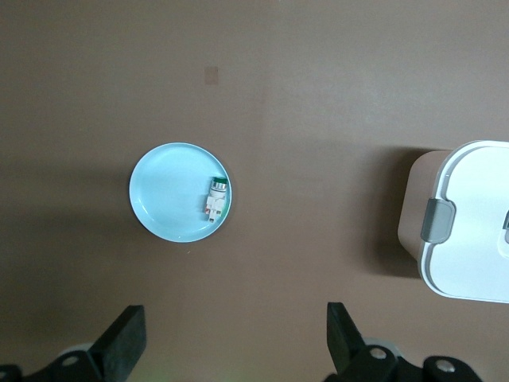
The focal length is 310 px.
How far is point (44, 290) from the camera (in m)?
0.61
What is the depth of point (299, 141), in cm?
56.2
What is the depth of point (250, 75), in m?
0.54
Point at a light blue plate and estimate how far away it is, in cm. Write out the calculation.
Location: (172, 177)
Endpoints: (130, 192), (231, 192)
Size in the image = 231 − 130 = 101 px
Real size ≈ 18.5 cm
Distance = focal length × real size / size in the image = 310 × 18.5 / 101 = 56.8 cm
